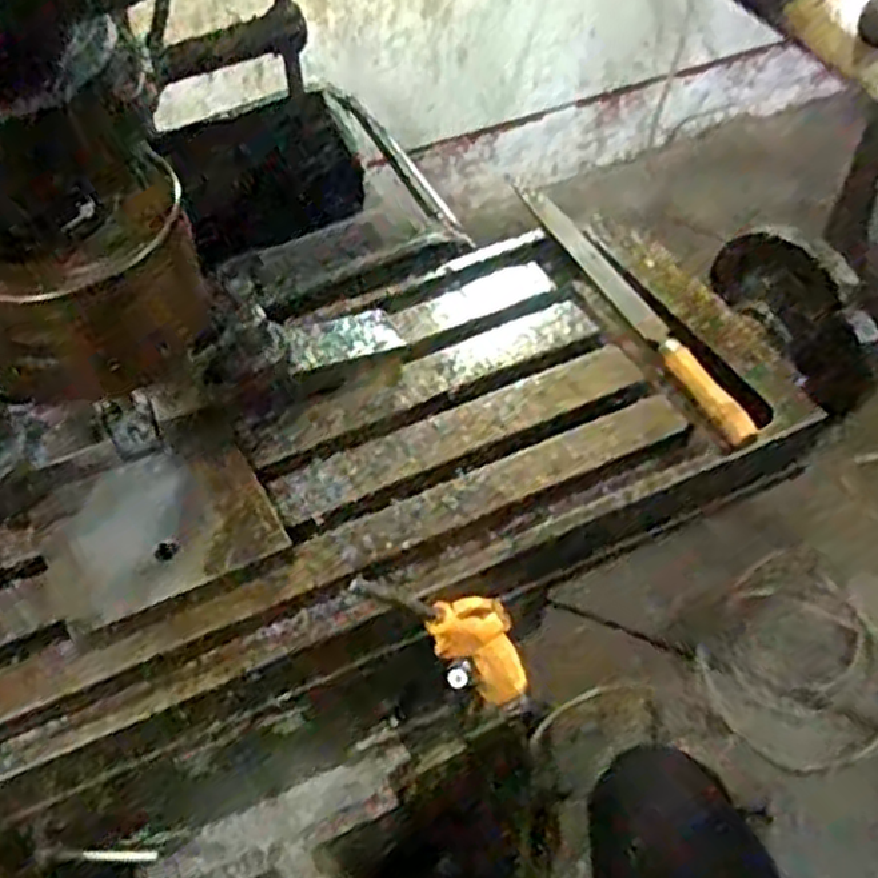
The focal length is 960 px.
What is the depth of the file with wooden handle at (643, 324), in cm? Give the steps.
Opposite edges: (535, 189), (749, 443)
Actual size ≈ 22.4 cm
Apparent size = √((749 − 535)² + (443 − 189)²) = 332 px
Distance = focal length × actual size / apparent size = 960 × 22.4 / 332 = 64.8 cm
